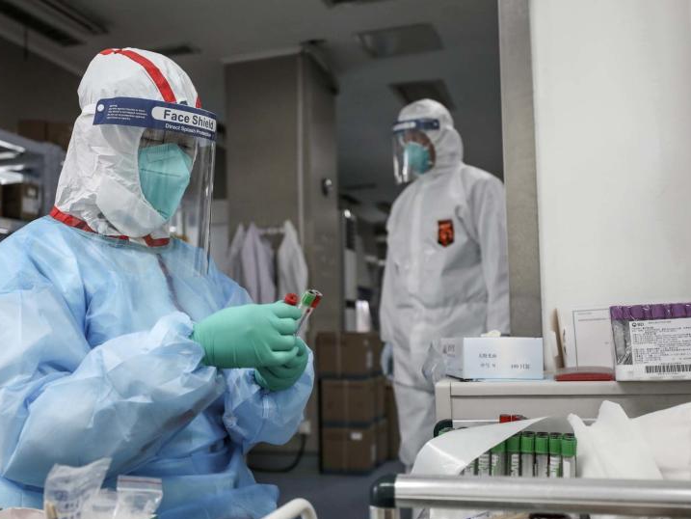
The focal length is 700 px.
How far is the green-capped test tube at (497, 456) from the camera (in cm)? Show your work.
Opposite edges: (501, 442), (500, 476)
Physical size ≈ 5.1 cm
Size in the image = √((501 - 500)² + (476 - 442)²) = 34 px
Depth = focal length × physical size / size in the image = 700 × 5.1 / 34 = 105.0 cm
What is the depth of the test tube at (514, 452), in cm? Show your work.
Opposite edges: (515, 434), (515, 476)
Physical size ≈ 6.3 cm
Size in the image = 476 - 434 = 42 px
Depth = focal length × physical size / size in the image = 700 × 6.3 / 42 = 105.0 cm
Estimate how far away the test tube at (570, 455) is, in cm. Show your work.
Opposite edges: (568, 433), (569, 478)
Physical size ≈ 6.3 cm
Size in the image = √((569 - 568)² + (478 - 433)²) = 45 px
Depth = focal length × physical size / size in the image = 700 × 6.3 / 45 = 98.0 cm
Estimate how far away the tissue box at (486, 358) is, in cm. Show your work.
Opposite edges: (442, 357), (543, 357)
Physical size ≈ 19.0 cm
Size in the image = 543 - 442 = 101 px
Depth = focal length × physical size / size in the image = 700 × 19.0 / 101 = 131.7 cm
